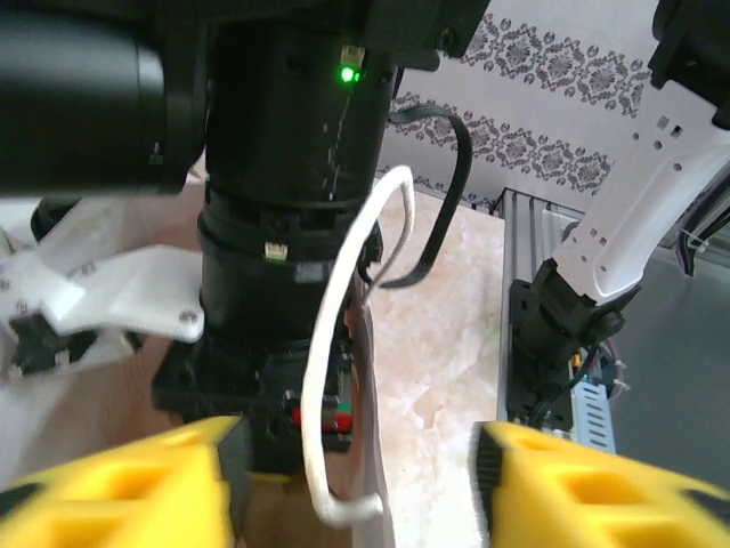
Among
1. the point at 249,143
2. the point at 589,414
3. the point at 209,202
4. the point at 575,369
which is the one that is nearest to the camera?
the point at 249,143

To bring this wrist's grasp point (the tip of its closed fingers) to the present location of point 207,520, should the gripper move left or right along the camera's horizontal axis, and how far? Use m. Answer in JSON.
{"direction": "left", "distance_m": 0.020}

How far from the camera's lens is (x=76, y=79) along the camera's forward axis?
0.091 m

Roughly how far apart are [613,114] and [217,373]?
67.9 cm

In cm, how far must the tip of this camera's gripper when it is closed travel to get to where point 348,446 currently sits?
6.6

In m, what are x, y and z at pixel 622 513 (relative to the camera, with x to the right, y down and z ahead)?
(0.035, 0.031, 0.059)

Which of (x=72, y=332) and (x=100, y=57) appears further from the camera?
(x=72, y=332)

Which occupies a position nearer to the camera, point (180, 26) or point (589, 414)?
point (180, 26)

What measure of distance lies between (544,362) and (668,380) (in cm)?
18.0

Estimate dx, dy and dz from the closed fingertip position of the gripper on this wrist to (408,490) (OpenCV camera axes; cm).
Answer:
(4.5, 15.6, 30.6)

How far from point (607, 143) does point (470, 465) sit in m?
0.718

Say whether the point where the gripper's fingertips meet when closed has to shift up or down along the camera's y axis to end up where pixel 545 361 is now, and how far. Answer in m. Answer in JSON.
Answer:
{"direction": "down", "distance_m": 0.059}

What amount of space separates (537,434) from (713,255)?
0.851 m

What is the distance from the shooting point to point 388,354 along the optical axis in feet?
1.608

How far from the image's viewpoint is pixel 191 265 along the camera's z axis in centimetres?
17.8

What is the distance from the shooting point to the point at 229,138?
125mm

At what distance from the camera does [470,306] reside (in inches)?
22.06

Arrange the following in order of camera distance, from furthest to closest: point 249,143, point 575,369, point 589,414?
point 575,369, point 589,414, point 249,143

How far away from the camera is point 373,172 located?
0.146 meters

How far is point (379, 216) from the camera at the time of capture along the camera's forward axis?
0.641 m

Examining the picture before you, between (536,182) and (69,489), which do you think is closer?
(69,489)

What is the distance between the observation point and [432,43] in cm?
10.4

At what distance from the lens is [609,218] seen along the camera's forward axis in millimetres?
349

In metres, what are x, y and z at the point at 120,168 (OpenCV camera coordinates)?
(-0.056, -0.026, 0.106)

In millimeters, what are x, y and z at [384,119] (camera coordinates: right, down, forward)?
(8, -48, 136)

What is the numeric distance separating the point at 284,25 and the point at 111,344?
132 mm
